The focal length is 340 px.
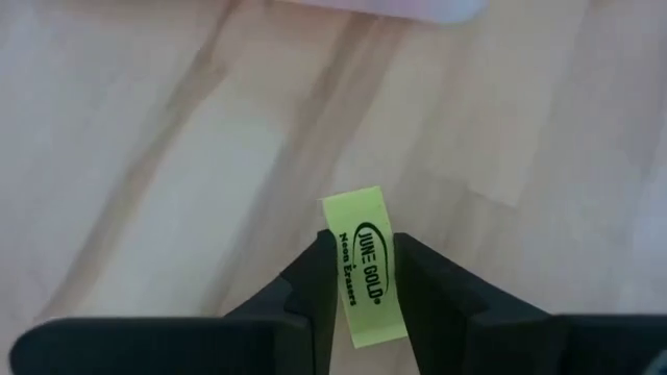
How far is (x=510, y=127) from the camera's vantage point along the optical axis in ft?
0.43

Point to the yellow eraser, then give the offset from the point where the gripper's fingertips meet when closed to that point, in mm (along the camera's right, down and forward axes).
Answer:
[364,265], offset (-1, 4, -4)

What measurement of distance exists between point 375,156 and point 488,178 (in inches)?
1.70

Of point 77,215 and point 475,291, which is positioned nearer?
point 475,291

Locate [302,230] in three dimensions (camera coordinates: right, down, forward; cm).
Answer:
(-1.2, 1.4, 12.0)

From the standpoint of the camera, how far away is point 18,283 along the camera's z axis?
0.11 meters

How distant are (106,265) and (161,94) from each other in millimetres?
64

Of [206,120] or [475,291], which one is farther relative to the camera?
[206,120]

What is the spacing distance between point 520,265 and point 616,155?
5.9 cm

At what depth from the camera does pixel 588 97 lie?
13.4cm

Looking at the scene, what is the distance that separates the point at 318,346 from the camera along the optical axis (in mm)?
68

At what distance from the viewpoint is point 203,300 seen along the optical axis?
115 mm

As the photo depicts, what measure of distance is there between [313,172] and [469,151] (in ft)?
0.20

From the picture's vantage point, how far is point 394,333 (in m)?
0.11

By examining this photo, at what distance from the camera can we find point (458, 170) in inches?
4.98

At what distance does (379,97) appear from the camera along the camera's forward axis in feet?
0.43

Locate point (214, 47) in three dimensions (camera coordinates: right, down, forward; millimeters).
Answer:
(-48, -56, 131)
